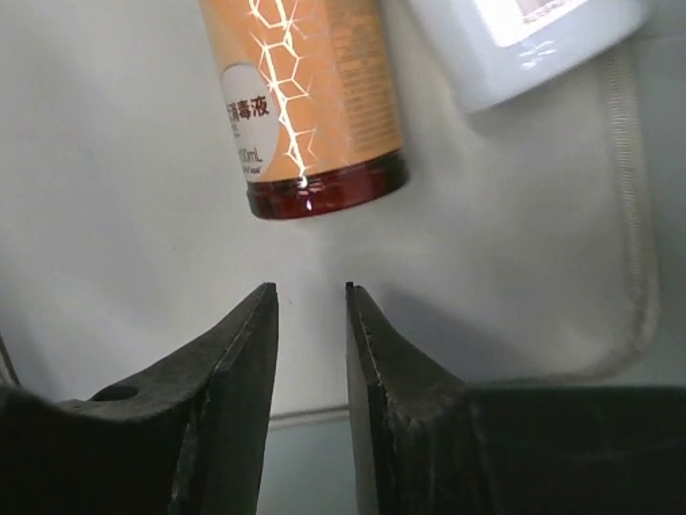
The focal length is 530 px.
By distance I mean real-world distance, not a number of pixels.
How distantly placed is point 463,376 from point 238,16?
0.13 m

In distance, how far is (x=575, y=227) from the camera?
16.2 centimetres

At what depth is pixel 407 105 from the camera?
0.521 feet

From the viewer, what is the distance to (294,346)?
7.54 inches

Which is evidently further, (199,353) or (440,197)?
(440,197)

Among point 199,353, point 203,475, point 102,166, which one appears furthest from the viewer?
point 102,166

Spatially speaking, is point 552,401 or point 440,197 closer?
point 552,401

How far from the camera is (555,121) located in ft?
0.50

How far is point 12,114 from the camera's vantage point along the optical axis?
181 millimetres

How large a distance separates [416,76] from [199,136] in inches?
2.85

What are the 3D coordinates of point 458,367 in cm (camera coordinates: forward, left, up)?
(18.4, -3.9, -3.7)

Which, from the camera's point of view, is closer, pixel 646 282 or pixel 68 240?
pixel 646 282

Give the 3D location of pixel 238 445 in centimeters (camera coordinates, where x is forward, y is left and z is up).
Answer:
(9.4, 1.8, -3.3)

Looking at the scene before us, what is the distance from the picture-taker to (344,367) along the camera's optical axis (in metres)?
0.19

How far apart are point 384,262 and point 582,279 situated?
2.43 inches

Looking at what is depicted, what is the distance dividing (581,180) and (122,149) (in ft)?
0.49

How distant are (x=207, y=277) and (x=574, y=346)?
0.412 feet

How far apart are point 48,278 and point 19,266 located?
0.01m

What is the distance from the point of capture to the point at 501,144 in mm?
158

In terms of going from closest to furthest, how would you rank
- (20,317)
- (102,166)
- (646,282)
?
(646,282), (102,166), (20,317)

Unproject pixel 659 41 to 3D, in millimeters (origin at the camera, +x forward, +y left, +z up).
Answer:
(113, -68, 47)

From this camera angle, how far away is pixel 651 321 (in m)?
0.16

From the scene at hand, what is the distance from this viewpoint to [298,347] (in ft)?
0.63
